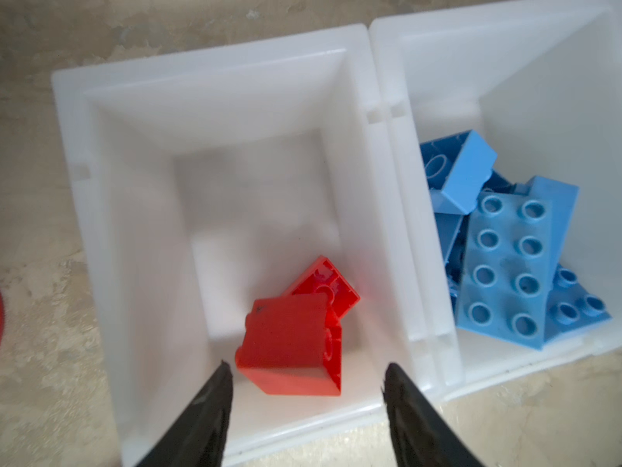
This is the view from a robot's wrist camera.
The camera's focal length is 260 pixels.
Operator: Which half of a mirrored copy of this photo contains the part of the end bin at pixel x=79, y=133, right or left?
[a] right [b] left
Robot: [a] right
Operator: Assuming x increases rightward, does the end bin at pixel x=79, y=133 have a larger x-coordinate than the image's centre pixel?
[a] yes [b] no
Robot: [b] no
